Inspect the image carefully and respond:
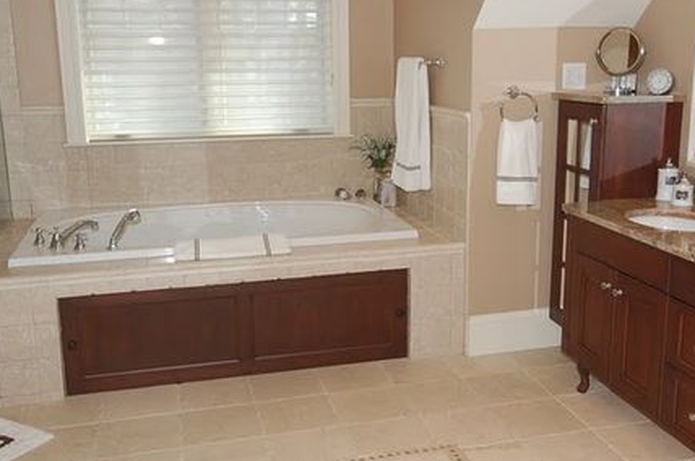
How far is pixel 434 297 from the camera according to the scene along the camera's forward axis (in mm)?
3786

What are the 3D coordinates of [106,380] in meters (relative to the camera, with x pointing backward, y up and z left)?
(-3.50, -0.69, 1.11)

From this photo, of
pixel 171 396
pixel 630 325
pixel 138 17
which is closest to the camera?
pixel 630 325

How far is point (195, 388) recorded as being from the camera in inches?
139

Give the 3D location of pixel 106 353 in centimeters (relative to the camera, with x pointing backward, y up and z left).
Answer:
(-348, -56, 110)

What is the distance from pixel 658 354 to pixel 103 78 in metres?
3.35

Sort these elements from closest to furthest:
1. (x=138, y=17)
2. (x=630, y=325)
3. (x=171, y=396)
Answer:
(x=630, y=325) → (x=171, y=396) → (x=138, y=17)

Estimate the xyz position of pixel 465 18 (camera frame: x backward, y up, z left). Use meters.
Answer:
(-3.57, 1.02, -0.57)

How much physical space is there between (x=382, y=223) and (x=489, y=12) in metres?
1.29

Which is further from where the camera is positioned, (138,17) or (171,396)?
(138,17)

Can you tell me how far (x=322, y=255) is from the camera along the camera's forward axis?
11.9 feet

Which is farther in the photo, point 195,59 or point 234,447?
point 195,59

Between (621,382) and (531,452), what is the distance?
0.47m

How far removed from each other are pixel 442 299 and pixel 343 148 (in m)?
1.38

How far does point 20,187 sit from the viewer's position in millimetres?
4361

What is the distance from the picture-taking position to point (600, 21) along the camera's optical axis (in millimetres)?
3566

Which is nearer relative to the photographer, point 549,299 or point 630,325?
point 630,325

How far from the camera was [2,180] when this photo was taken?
4.28 metres

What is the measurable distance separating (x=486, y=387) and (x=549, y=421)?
403mm

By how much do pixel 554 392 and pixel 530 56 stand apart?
1588 mm

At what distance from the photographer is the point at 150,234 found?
4417 mm

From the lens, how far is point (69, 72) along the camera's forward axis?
429 centimetres

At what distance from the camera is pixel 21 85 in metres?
4.27
